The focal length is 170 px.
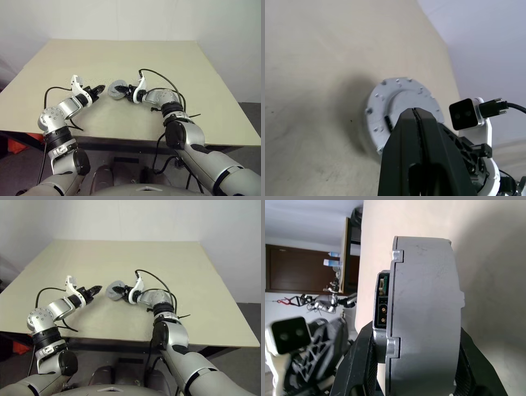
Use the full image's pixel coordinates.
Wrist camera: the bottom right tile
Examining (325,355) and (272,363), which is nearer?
(325,355)

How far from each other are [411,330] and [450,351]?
1.6cm

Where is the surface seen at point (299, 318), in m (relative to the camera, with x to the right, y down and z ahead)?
(-0.115, 0.024, 0.200)

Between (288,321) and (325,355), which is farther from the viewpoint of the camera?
(288,321)

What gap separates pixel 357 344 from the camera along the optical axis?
2.91 inches

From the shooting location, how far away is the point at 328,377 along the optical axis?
5.58 inches

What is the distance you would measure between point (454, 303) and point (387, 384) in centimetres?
4.0

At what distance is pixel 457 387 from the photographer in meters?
0.07

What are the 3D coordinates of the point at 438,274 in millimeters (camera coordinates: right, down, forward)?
(17, -9, 69)

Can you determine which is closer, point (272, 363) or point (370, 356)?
point (370, 356)

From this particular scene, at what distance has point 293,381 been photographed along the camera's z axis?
15.3 centimetres

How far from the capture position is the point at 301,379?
0.480ft

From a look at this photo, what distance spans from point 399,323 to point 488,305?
8.8 cm

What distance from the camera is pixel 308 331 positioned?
20.3 cm

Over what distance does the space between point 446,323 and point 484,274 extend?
0.09m

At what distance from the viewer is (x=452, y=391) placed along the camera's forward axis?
0.07m

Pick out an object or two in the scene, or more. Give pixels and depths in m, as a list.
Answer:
- motor housing (425,321): 0.064 m

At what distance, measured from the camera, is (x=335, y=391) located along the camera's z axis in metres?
0.06
